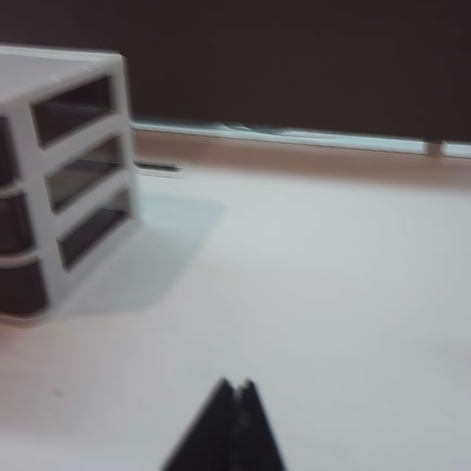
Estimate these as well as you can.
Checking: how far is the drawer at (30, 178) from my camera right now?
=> 31.9 centimeters
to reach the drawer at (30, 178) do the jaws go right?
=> no
